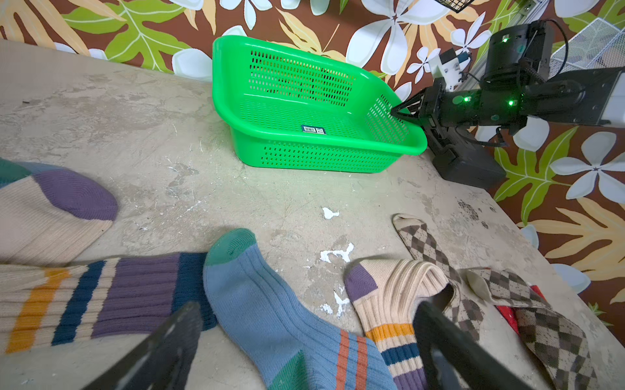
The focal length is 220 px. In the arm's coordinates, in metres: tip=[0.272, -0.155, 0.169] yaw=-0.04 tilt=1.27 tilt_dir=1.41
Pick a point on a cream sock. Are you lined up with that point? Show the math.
Cream sock: at (85, 296)
Going straight down, the gripper lands at: (248, 372)
Gap right in the image ≈ -0.150 m
Gap up in the image ≈ 0.042 m
Image right, in the arm's axes = (cos(yaw), sin(yaw)) = (cos(-0.04), sin(-0.04)) = (0.999, -0.040)
Image up, in the arm's axes = (-sin(yaw), cos(yaw)) = (0.040, 0.999)
Move = gap right × image right + gap up × image up = -0.150 × (0.999, -0.040) + 0.042 × (0.040, 0.999) = (-0.148, 0.048) m
Target = tip + move = (0.272, -0.155) + (-0.148, 0.048) = (0.124, -0.107) m
Length of the move = √((-0.148)² + 0.048²) = 0.156 m
Lined up (within 0.02 m)? 0.156 ≥ 0.02, so no
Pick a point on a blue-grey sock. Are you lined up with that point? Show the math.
Blue-grey sock: at (270, 314)
Going straight down, the gripper lands at: (248, 372)
Gap right in the image ≈ 0.011 m
Gap up in the image ≈ 0.043 m
Image right, in the arm's axes = (cos(yaw), sin(yaw)) = (cos(-0.04), sin(-0.04)) = (0.999, -0.040)
Image up, in the arm's axes = (-sin(yaw), cos(yaw)) = (0.040, 0.999)
Move = gap right × image right + gap up × image up = 0.011 × (0.999, -0.040) + 0.043 × (0.040, 0.999) = (0.013, 0.043) m
Target = tip + move = (0.272, -0.155) + (0.013, 0.043) = (0.285, -0.112) m
Length of the move = √(0.013² + 0.043²) = 0.045 m
Lined up (within 0.02 m)? 0.045 ≥ 0.02, so no
